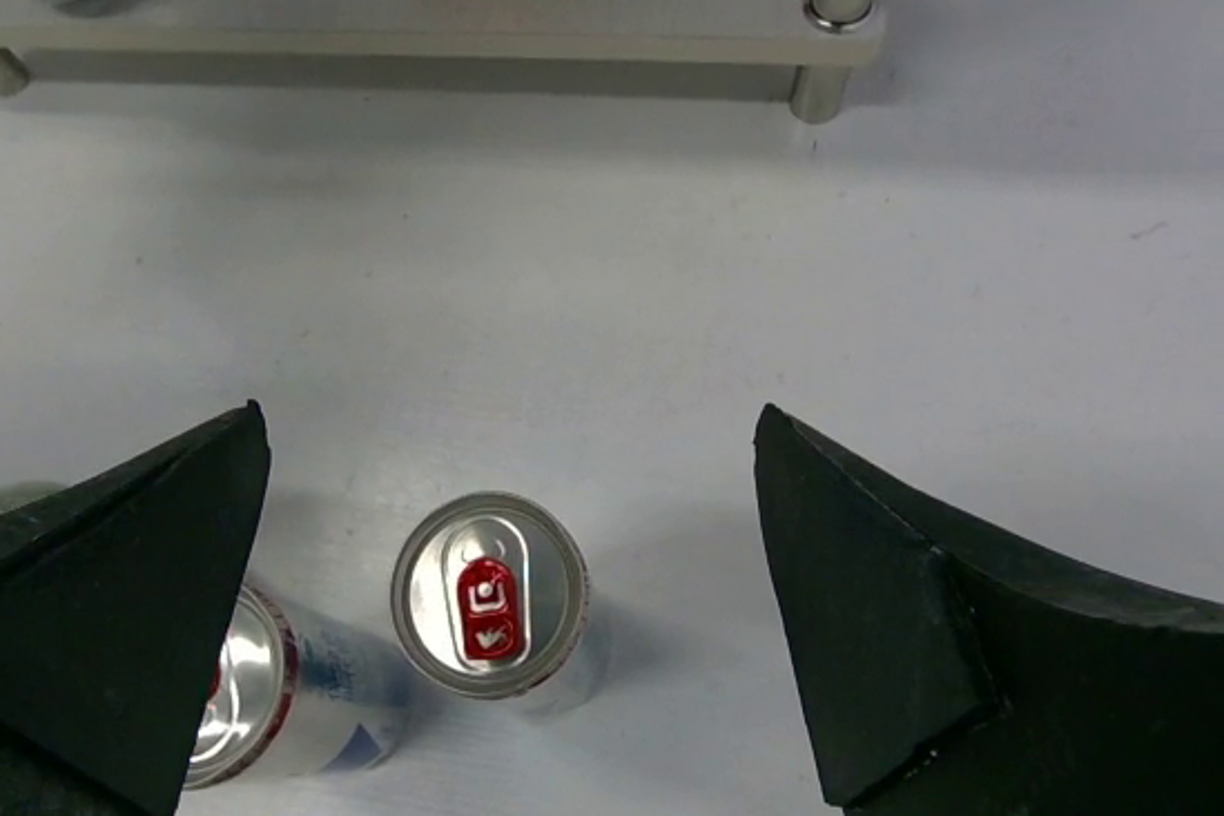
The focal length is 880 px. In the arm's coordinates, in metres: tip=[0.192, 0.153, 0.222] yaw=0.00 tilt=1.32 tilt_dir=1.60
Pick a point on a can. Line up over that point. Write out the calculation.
Can: pixel (491, 614)
Going straight down, the gripper lands at: (566, 543)
Gap right in the picture ~ -0.019 m
Gap up in the picture ~ -0.018 m
Picture right, in the arm's axes = (cos(yaw), sin(yaw)) = (cos(0.00), sin(0.00)) = (1.000, 0.000)
Picture up, in the arm's axes = (-sin(yaw), cos(yaw)) = (0.000, 1.000)
Move = gap right * picture right + gap up * picture up = -0.019 * (1.000, 0.000) + (-0.018) * (0.000, 1.000) = (-0.019, -0.018) m
New position = tip + move = (0.192, 0.153) + (-0.019, -0.018) = (0.173, 0.135) m
Length of the move = sqrt((-0.019)**2 + (-0.018)**2) = 0.026 m
Lined up before moving (within 0.02 m)? 0.026 >= 0.02, so no
